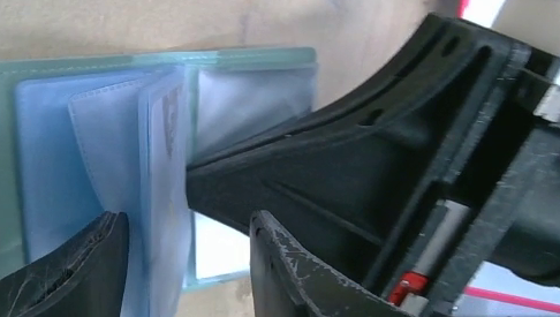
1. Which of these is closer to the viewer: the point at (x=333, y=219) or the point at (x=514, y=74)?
The point at (x=514, y=74) is nearer the lens.
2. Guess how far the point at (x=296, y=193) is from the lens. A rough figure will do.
18 cm, roughly.
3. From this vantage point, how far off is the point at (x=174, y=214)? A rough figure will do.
Maybe 18 cm.
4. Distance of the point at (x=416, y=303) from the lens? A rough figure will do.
Its depth is about 17 cm.
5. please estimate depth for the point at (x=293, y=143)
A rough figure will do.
Its depth is about 18 cm.
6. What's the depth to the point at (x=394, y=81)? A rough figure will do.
Estimated at 19 cm.
